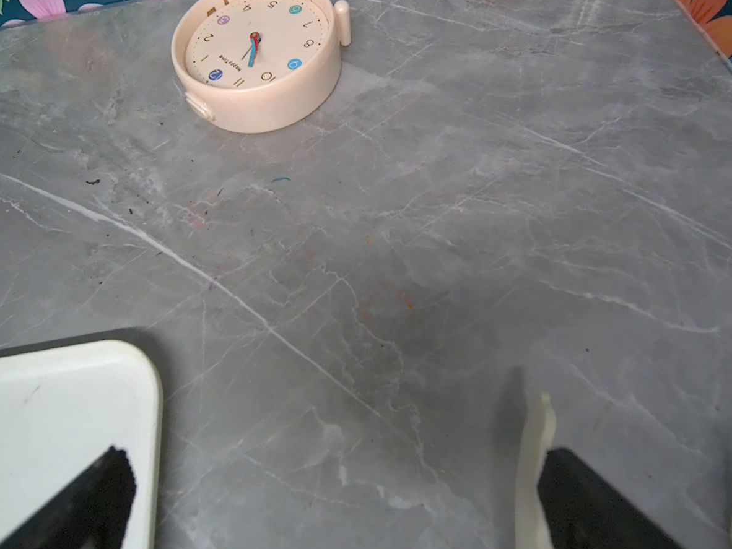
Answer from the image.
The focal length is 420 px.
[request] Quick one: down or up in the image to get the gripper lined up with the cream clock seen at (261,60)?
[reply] up
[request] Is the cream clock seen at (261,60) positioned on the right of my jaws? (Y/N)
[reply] N
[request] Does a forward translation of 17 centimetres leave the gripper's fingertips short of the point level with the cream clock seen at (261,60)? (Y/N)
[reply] Y
